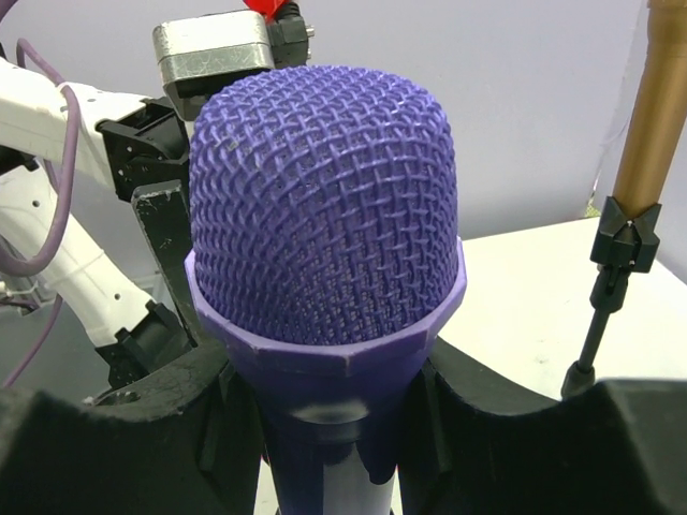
- 3D dist point [609, 277] to point [584, 178]: 609 millimeters
- foreground pick, point [458, 384] vs point [104, 236]: point [458, 384]
- estimated depth of point [609, 277]: 355 millimeters
- distance camera to point [639, 208]: 354 millimeters
- farther one between point [164, 384] and point [231, 41]: point [231, 41]
